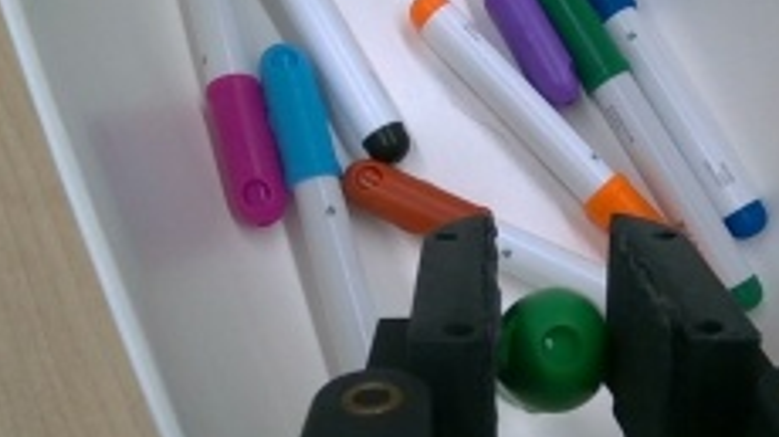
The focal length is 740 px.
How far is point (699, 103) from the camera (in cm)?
25.6
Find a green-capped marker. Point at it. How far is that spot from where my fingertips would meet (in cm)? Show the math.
Where the fingertips would meet: at (544, 267), depth ~ 11.2 cm
Green-capped marker: at (550, 347), depth ~ 9.5 cm
Ahead = object depth - fingertip depth = 9.5 - 11.2 = -1.7 cm
Right of the fingertips ~ -0.1 cm
Down from the fingertips ~ 0.9 cm
Distance = sqrt(ahead**2 + right**2 + down**2) = sqrt((-1.7)**2 + (-0.1)**2 + 0.9**2) = 1.9 cm
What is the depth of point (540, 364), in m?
0.095
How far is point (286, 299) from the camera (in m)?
0.231
